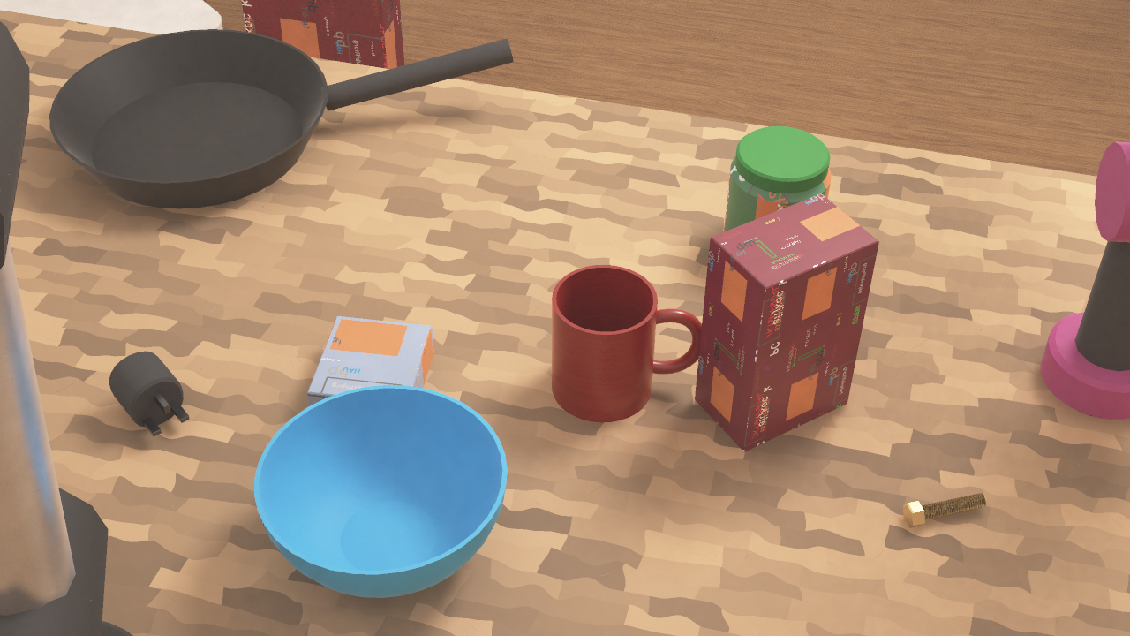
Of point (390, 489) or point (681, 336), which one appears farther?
point (681, 336)

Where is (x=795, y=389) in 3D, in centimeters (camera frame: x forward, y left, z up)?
(102.5, -16.2, -5.1)

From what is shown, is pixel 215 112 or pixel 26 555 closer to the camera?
pixel 26 555

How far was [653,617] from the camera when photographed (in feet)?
3.060

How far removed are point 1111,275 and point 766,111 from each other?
1773 millimetres

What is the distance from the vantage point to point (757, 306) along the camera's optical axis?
95.2cm

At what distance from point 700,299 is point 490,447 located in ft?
0.886

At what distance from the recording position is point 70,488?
3.308 ft

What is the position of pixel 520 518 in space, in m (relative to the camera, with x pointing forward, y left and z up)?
(0.992, 0.030, -0.136)

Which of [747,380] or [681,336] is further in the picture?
[681,336]

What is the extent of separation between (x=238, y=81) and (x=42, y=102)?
0.593 ft

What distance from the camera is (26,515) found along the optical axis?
69.9 centimetres

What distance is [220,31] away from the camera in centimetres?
136.8

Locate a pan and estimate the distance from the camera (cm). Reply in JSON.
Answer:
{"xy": [215, 111], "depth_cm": 134.2}

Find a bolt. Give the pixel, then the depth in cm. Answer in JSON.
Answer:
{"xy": [941, 508], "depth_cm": 98.7}

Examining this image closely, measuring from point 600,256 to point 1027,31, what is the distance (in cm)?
206.1

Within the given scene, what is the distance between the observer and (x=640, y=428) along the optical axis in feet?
3.461

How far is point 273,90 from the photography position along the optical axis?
4.475ft

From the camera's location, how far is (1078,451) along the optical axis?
1.042 m
